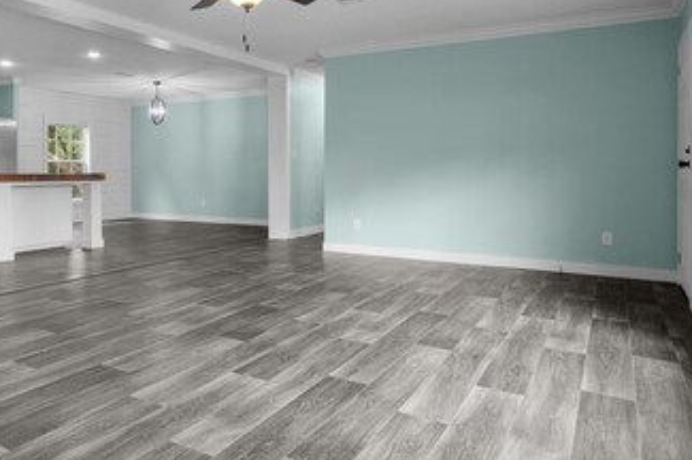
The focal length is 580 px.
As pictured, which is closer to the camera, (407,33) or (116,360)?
(116,360)

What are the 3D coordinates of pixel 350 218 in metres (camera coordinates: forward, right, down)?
(6.96, -0.02, -0.16)

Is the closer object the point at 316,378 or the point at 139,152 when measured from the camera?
the point at 316,378

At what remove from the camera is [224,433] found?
2186 millimetres

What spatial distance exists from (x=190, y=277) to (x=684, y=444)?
3.67m

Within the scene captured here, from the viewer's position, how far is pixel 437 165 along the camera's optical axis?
6468mm

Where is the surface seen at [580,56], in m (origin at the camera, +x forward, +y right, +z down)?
(5.89, 2.11, -1.66)

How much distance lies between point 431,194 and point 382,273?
131cm

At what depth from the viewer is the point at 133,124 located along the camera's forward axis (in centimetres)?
1071

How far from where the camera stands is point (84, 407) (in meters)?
2.28

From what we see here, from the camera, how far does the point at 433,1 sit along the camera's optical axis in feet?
16.3

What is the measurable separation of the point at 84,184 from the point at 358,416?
5.52 meters

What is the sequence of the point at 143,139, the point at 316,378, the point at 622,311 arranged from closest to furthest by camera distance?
the point at 316,378, the point at 622,311, the point at 143,139

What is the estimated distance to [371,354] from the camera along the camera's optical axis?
10.6ft

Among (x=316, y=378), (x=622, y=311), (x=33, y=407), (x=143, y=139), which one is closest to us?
(x=33, y=407)

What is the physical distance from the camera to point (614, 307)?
4657mm

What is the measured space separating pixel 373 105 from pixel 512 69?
1.46 meters

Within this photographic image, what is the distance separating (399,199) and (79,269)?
348 cm

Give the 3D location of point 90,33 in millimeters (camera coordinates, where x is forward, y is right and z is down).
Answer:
(5370, -2609, -2011)

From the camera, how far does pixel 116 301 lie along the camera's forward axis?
4.09 m

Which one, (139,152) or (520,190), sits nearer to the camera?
(520,190)

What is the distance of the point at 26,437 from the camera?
1997mm

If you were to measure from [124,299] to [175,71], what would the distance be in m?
4.53
